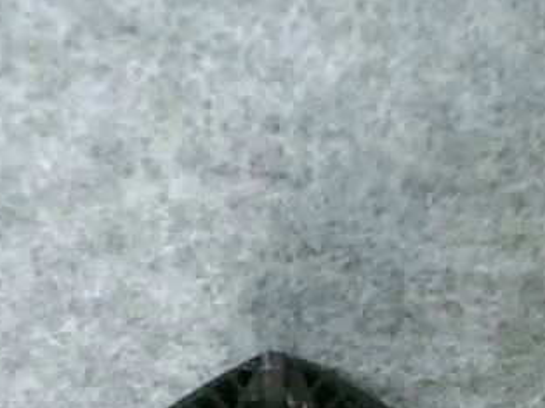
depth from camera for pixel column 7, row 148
11.5 cm
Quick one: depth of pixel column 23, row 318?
12.1 cm
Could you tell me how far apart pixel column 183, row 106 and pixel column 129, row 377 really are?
4.2 cm
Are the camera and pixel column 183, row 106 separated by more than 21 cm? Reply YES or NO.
NO
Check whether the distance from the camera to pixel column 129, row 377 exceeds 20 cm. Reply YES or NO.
NO
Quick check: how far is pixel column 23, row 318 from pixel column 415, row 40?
7.0 cm
